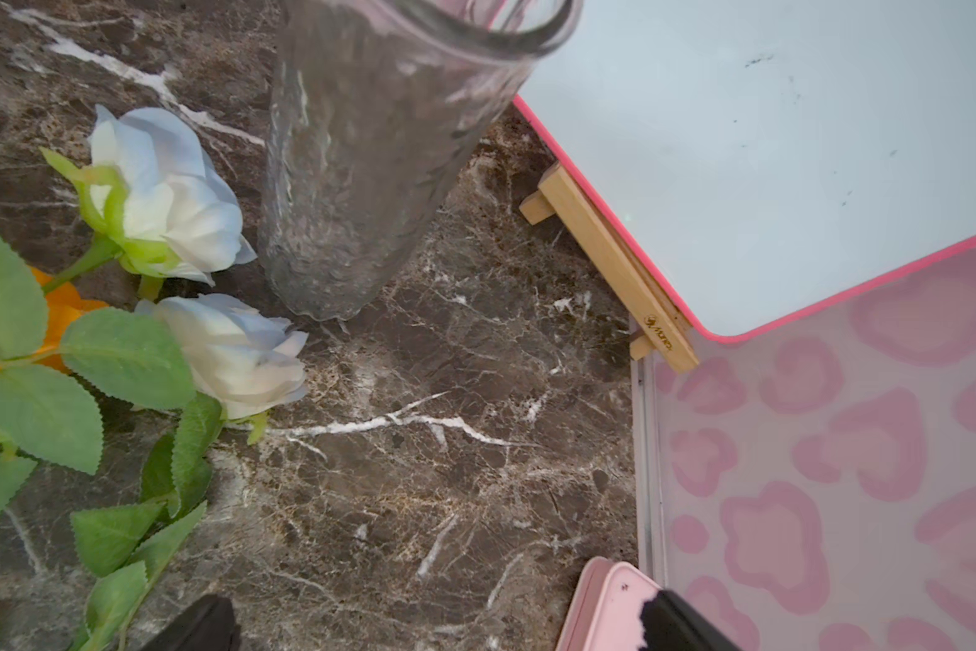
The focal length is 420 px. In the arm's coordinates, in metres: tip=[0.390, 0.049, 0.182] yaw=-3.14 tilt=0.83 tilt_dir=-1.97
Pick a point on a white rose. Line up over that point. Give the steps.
White rose: pixel (182, 207)
Going straight down, the gripper lands at: (317, 551)
Error right in the picture ≈ -0.082 m
Error up in the picture ≈ 0.141 m
Picture right, in the arm's axes = (cos(yaw), sin(yaw)) = (cos(-3.14), sin(-3.14)) = (-1.000, -0.002)
Picture up, in the arm's axes = (-sin(yaw), cos(yaw)) = (0.002, -1.000)
Move = error right × picture right + error up × picture up = -0.082 × (-1.000, -0.002) + 0.141 × (0.002, -1.000) = (0.082, -0.141) m
Target = tip + move = (0.390, 0.049) + (0.082, -0.141) = (0.472, -0.092) m
Length of the move = √(0.082² + (-0.141)²) = 0.163 m
Lined up before the move (within 0.02 m)? 0.163 ≥ 0.02, so no
